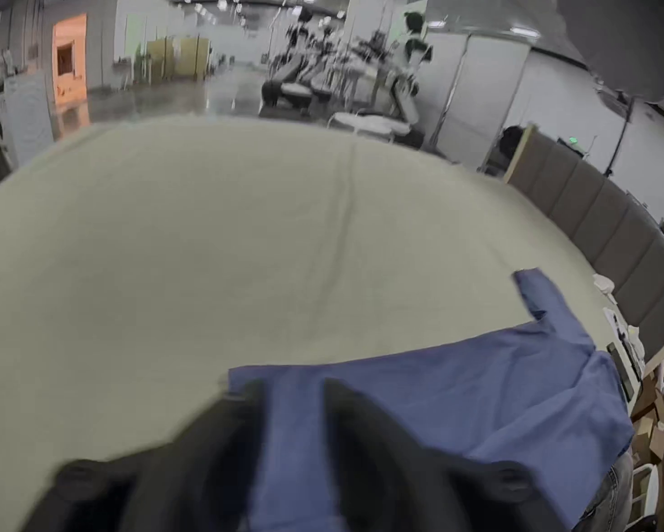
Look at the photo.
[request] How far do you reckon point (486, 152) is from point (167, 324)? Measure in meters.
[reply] 3.074 m.
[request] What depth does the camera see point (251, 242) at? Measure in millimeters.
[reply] 289 mm.
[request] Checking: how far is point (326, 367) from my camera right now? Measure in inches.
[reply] 7.9 in.
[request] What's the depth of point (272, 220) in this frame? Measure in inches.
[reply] 13.1 in.
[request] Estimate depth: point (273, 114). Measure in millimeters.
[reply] 2813 mm.
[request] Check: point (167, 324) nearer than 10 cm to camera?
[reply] Nope.
